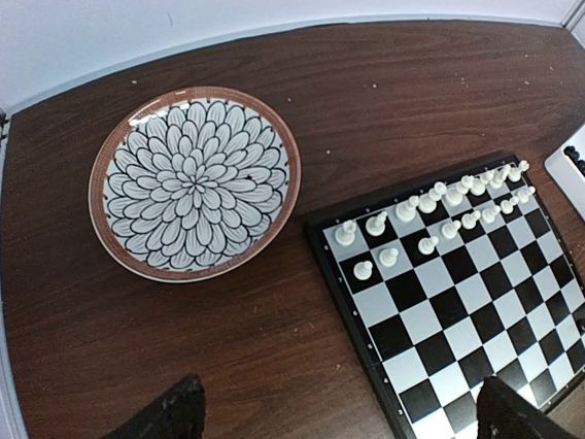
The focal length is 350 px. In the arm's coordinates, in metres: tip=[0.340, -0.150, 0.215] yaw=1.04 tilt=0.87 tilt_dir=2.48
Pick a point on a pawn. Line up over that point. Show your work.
Pawn: pixel (426, 244)
Where the gripper would land: (305, 379)
Offset right in the picture ~ 0.104 m
Offset up in the picture ~ 0.120 m
Picture right, in the arm's axes = (cos(yaw), sin(yaw)) = (cos(1.04), sin(1.04)) = (0.506, 0.862)
Picture up, in the arm's axes = (-sin(yaw), cos(yaw)) = (-0.862, 0.506)
Move = offset right * picture right + offset up * picture up = 0.104 * (0.506, 0.862) + 0.120 * (-0.862, 0.506) = (-0.051, 0.150) m
New position = tip + move = (0.340, -0.150) + (-0.051, 0.150) = (0.289, 0.000) m
Length of the move = sqrt((-0.051)**2 + 0.150**2) = 0.158 m
Lined up already (within 0.02 m)? 0.158 >= 0.02, so no
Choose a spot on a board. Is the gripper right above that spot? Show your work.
Board: pixel (477, 309)
Where the gripper would land: (305, 379)
Offset right in the picture ~ 0.161 m
Offset up in the picture ~ 0.062 m
Picture right, in the arm's axes = (cos(yaw), sin(yaw)) = (cos(1.04), sin(1.04)) = (0.506, 0.862)
Picture up, in the arm's axes = (-sin(yaw), cos(yaw)) = (-0.862, 0.506)
Move = offset right * picture right + offset up * picture up = 0.161 * (0.506, 0.862) + 0.062 * (-0.862, 0.506) = (0.028, 0.170) m
New position = tip + move = (0.340, -0.150) + (0.028, 0.170) = (0.368, 0.020) m
Length of the move = sqrt(0.028**2 + 0.170**2) = 0.172 m
Lined up (within 0.02 m)? 0.172 >= 0.02, so no
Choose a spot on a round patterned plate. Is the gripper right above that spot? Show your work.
Round patterned plate: pixel (196, 180)
Where the gripper would land: (305, 379)
Offset right in the picture ~ -0.116 m
Offset up in the picture ~ 0.176 m
Picture right, in the arm's axes = (cos(yaw), sin(yaw)) = (cos(1.04), sin(1.04)) = (0.506, 0.862)
Picture up, in the arm's axes = (-sin(yaw), cos(yaw)) = (-0.862, 0.506)
Move = offset right * picture right + offset up * picture up = -0.116 * (0.506, 0.862) + 0.176 * (-0.862, 0.506) = (-0.210, -0.011) m
New position = tip + move = (0.340, -0.150) + (-0.210, -0.011) = (0.130, -0.161) m
Length of the move = sqrt((-0.210)**2 + (-0.011)**2) = 0.210 m
Lined up (within 0.02 m)? 0.210 >= 0.02, so no
